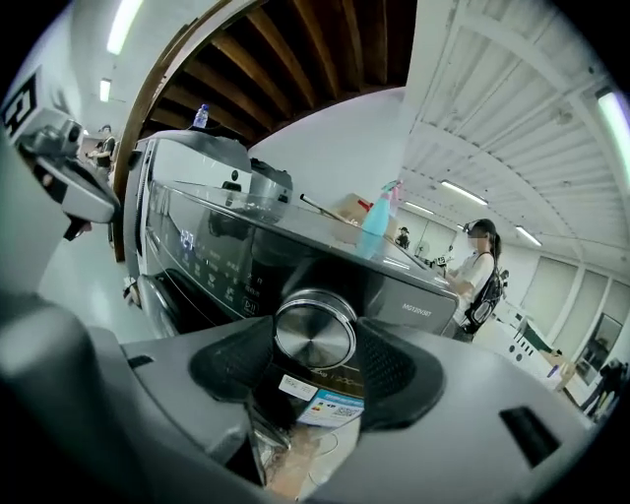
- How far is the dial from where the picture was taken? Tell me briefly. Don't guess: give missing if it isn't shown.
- Approximately 9.0 cm.
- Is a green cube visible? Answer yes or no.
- No.
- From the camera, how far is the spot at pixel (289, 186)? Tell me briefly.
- It's about 134.7 cm away.
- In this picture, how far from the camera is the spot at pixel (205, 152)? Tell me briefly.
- It's about 45.2 cm away.
